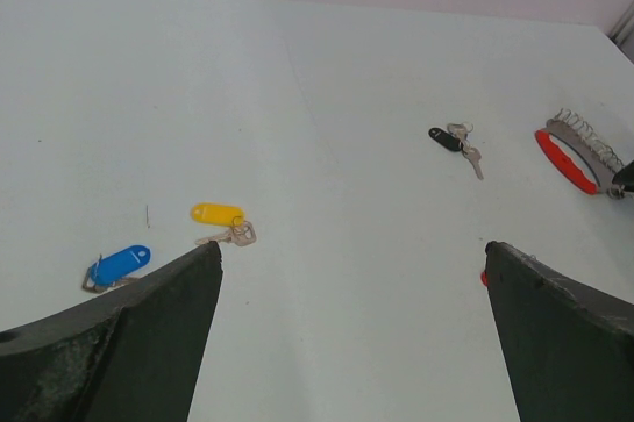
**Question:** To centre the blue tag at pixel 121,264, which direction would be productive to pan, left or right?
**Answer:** left

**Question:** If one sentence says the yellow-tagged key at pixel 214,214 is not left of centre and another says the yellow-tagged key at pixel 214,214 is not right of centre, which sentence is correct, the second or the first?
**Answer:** the second

